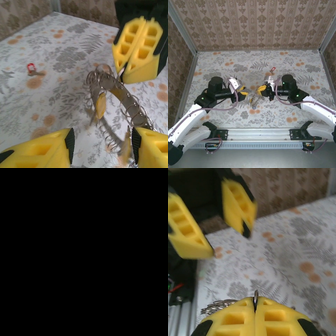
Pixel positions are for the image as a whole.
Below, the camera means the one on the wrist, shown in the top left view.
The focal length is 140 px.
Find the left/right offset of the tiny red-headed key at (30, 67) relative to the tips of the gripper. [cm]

left by 24.0

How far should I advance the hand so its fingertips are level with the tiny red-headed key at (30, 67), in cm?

37.0

